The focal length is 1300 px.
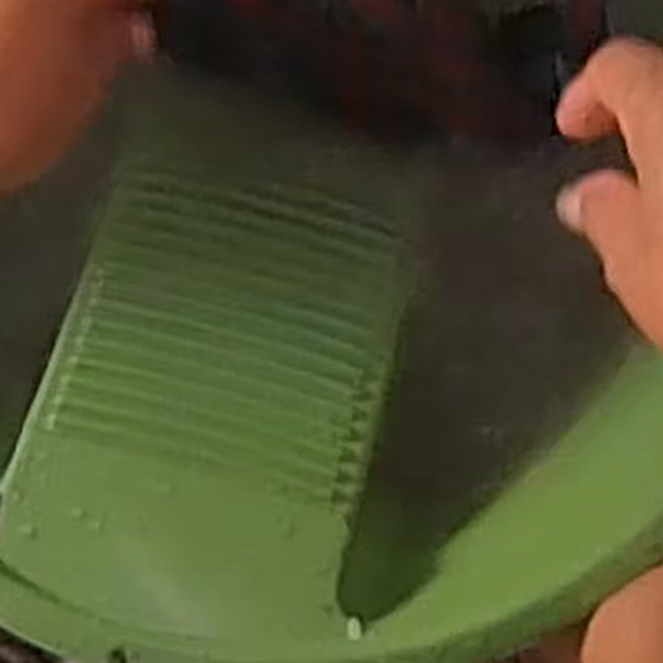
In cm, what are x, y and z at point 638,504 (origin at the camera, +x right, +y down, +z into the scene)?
(13.1, 7.3, 57.4)

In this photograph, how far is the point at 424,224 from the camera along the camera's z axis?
633 mm

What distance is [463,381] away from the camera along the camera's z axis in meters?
0.643

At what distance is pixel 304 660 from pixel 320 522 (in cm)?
5.7

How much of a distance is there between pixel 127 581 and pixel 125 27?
0.250 metres

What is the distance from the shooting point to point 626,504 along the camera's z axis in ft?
1.896

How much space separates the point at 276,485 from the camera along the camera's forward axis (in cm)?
59.6

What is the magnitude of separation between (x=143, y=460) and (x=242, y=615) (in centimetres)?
8.0

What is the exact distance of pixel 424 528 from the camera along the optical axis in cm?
64.8

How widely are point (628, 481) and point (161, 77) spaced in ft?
0.945

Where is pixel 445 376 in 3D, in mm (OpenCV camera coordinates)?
(55, 21, 642)

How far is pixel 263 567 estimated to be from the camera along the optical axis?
1.914 ft

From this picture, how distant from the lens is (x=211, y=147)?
63.4 centimetres

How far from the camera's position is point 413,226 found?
63.3 centimetres

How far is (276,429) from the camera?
60.6 cm

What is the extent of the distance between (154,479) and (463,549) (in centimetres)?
14.1

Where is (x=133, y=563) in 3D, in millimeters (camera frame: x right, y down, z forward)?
(-85, 98, 578)
